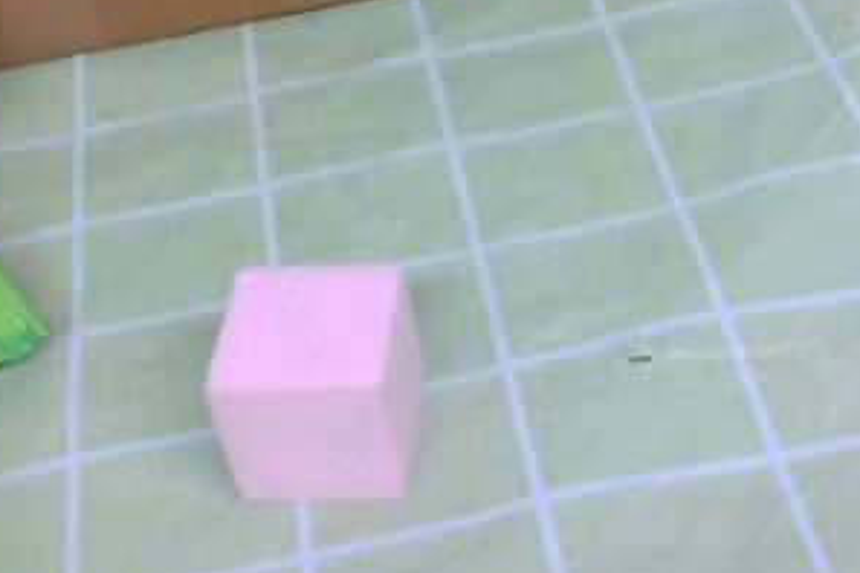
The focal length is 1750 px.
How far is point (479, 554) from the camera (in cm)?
35.7
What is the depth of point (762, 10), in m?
0.482
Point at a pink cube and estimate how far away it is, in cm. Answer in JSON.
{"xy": [317, 380], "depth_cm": 35.2}
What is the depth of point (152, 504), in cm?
38.2
